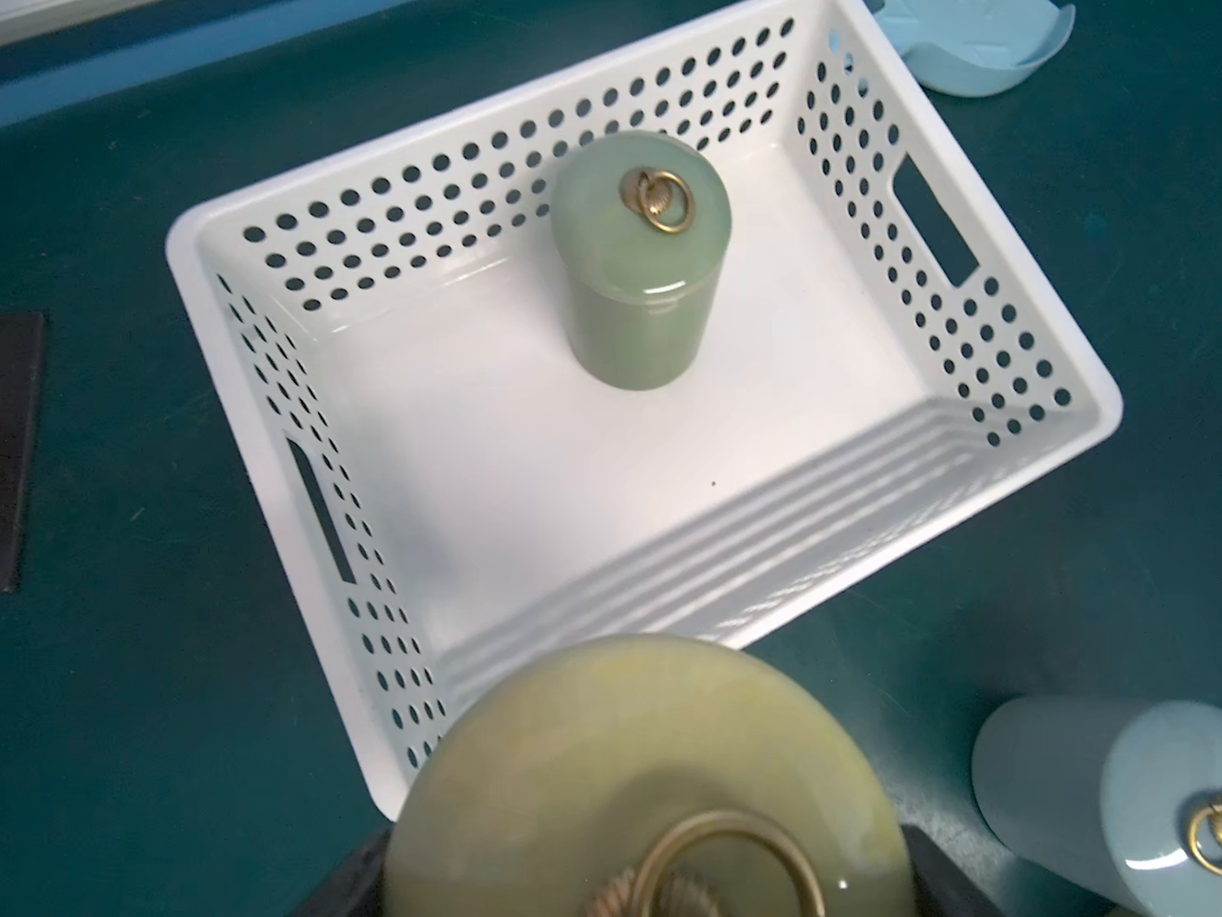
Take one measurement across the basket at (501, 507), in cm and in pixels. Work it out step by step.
Physical size ~ 33.1 cm
Edges: (269, 524), (978, 178)
Size in pixels = sqrt((978 - 269)**2 + (524 - 178)**2) = 789 px
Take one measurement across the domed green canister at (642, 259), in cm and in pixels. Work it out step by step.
Physical size ~ 6.7 cm
Edges: (567, 270), (726, 248)
Size in pixels = sqrt((726 - 567)**2 + (270 - 248)**2) = 161 px
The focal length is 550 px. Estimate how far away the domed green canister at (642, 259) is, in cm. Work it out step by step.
Depth = focal length * physical size / size in pixels = 550 * 6.7 / 161 = 22.9 cm
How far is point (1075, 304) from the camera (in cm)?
33.9
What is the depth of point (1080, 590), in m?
0.30
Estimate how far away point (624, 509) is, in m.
0.29
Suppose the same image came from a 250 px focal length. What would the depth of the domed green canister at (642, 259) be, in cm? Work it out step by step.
Depth = focal length * physical size / size in pixels = 250 * 6.7 / 161 = 10.4 cm
